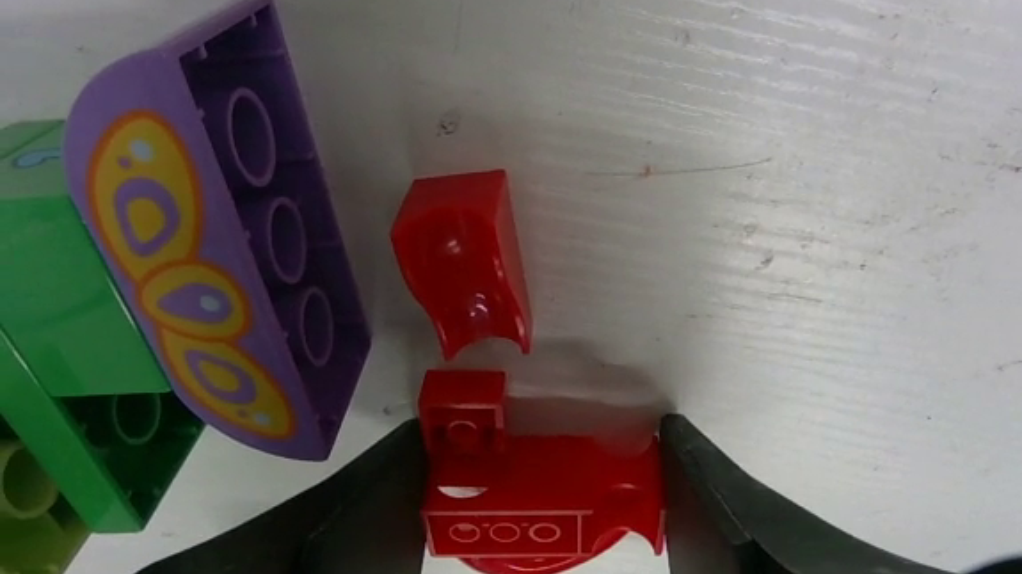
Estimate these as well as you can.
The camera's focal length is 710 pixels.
Operator: Looking through the camera, how would the green brick at [64, 317] have to move, left/right, up/down and forward/back, to end up at the purple lego at [196, 176]? In cm, please.
Robot: right: 2.5cm; up: 1.6cm; back: 1.3cm
Operator: Is the purple lego at [196, 176] too wide for a 1.5cm grip?
Robot: yes
